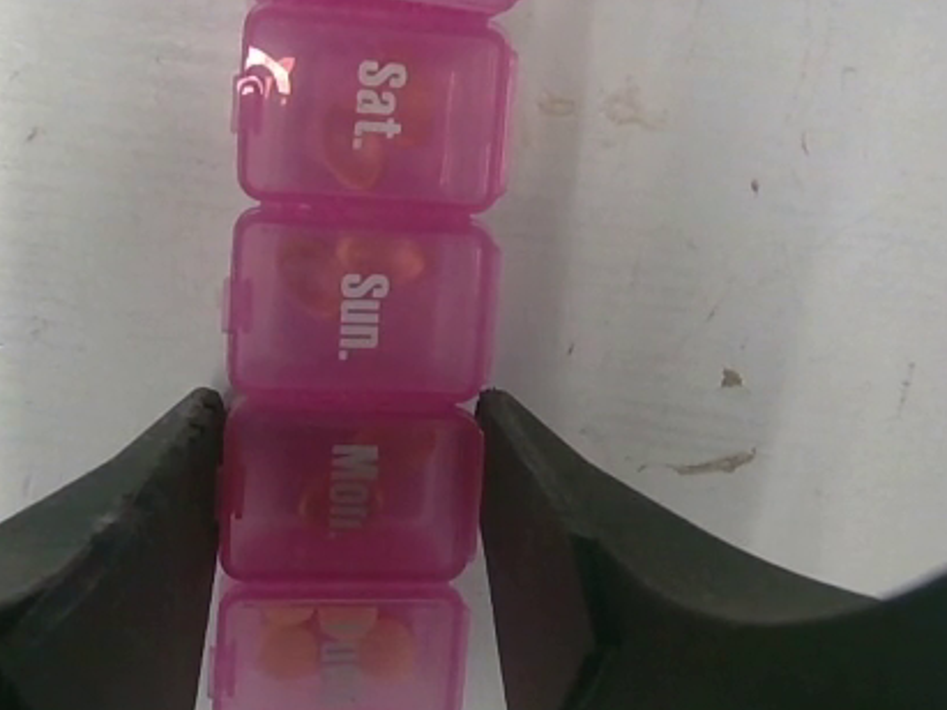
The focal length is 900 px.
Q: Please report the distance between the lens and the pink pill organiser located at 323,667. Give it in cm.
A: 13.7 centimetres.
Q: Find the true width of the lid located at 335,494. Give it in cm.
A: 2.6 centimetres.
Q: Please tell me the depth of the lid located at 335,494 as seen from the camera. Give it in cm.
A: 13.4 centimetres.
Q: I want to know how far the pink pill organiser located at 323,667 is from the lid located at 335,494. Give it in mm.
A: 28 millimetres.
